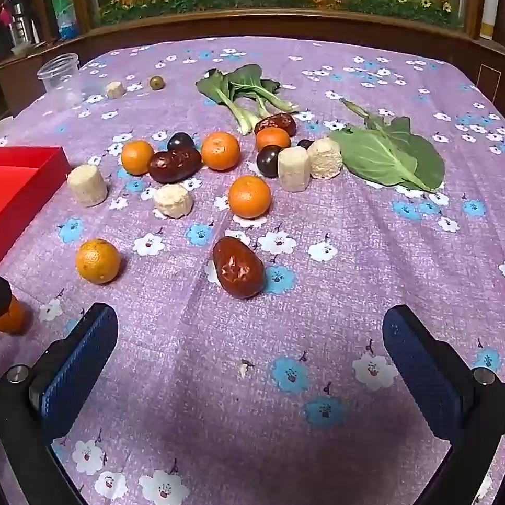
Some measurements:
[request] Is the orange near <250, 197> narrow enough for the robot's fingers, which open to 0.022 m? Answer yes or no.
[reply] no
[request] Image-space vertical direction needed to move the brown date near <241, 275> onto the orange near <250, 197>: up or down?
[reply] up
[request] Is the brown date near <241, 275> narrow enough to fit between gripper fingers opened all the way to 0.04 m? Answer yes or no.
[reply] yes
